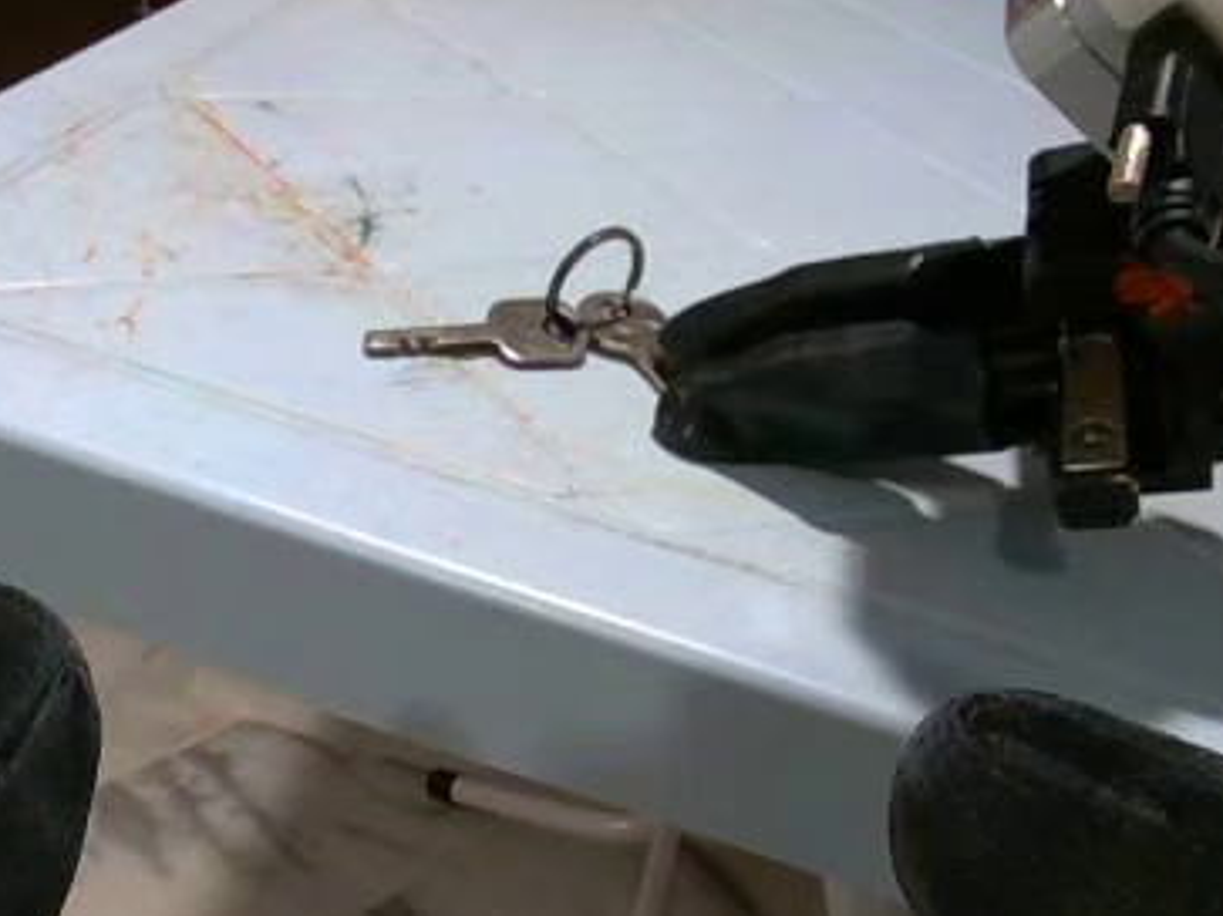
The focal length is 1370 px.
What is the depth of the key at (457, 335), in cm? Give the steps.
True size ≈ 4.9 cm
Edges: (365, 335), (584, 335)
Apparent size = 584 - 365 = 219 px
Depth = focal length * true size / apparent size = 1370 * 4.9 / 219 = 30.7 cm
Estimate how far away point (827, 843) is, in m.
0.241
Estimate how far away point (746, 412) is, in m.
0.266
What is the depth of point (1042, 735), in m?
0.089
